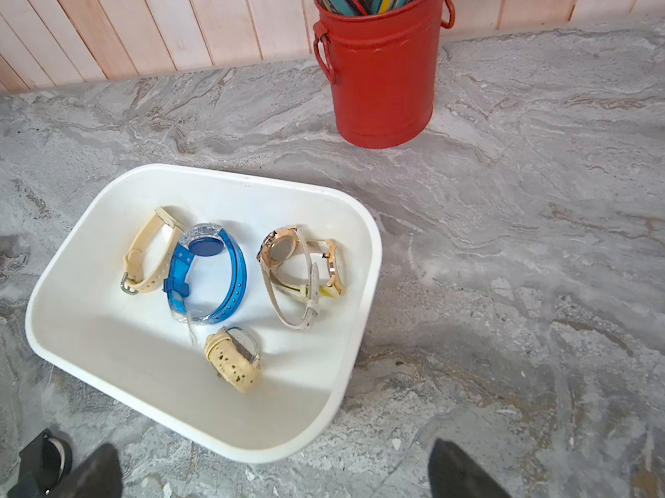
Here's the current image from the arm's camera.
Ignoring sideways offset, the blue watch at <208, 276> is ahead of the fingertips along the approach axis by 22.0 cm.
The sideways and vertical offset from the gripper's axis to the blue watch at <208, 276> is 6.6 cm left and 7.0 cm down.
